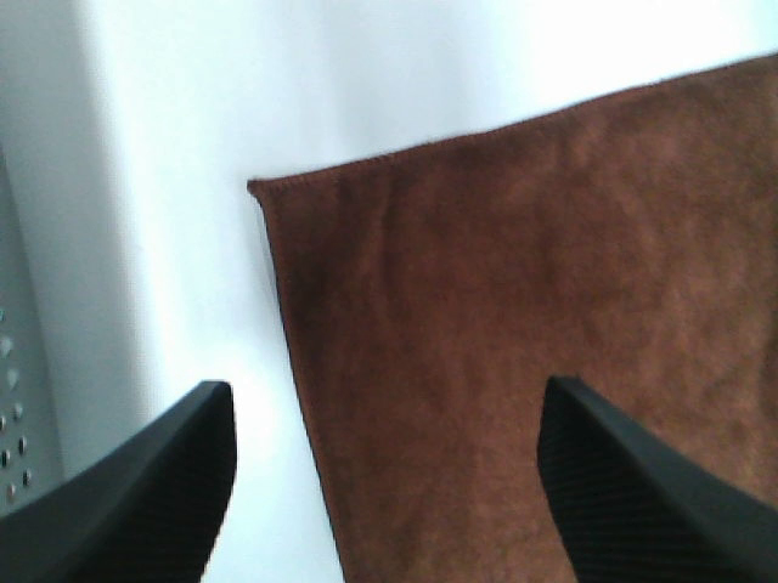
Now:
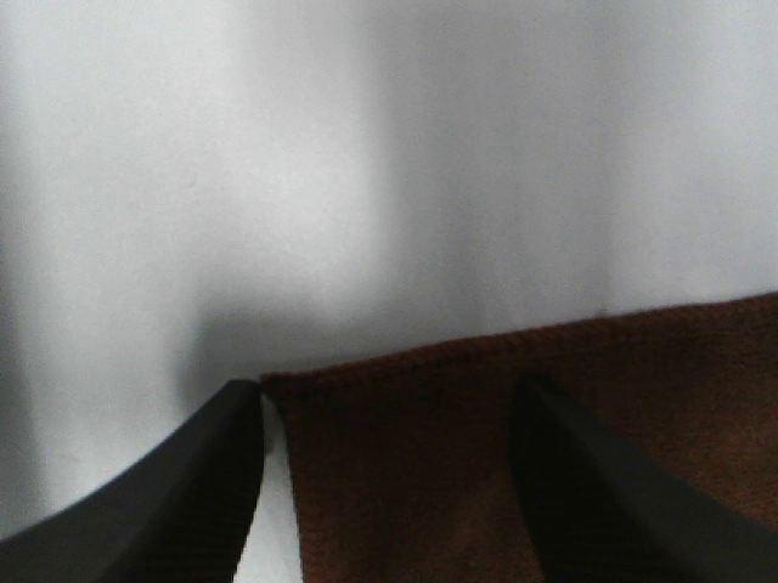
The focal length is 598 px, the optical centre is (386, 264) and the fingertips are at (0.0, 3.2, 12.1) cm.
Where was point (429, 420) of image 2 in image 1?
[341, 205]
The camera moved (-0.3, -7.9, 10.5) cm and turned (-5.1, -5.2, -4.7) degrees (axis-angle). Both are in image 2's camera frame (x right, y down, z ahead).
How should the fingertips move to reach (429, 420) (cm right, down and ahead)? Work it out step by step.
In image 1: (341, 205)
Lens distortion: small
With the camera's turn undone = (341, 205) rotated by (5.1, 5.2, 4.7) degrees = (402, 150)
Disparity in y = 150 - 420 = -270 px
Pixels from centre = 150 - 264 = -114 px
Depth = (focal length × move down - pixels from centre × move ahead) / disparity = (598 × (-7.9) - (-114) × 10.5) / (-270) = (-4724.2 - (-1197)) / (-270) = -3527.2 / (-270) = 13.1 cm
Right of the camera = (x - centre x) × depth / focal length = (429 - 386) × 13.1 / 598 = 0.9 cm
Down from the camera = (y - centre y) × depth / focal length = (420 - 264) × 13.1 / 598 = 3.4 cm
From the fingertips = (right, down, depth) - fingertips = (0.9, 3.4, 13.1) - (0.0, 3.2, 12.1) = (0.9, 0.2, 1.0) cm
Would closing now pinch that exact spot? maybe
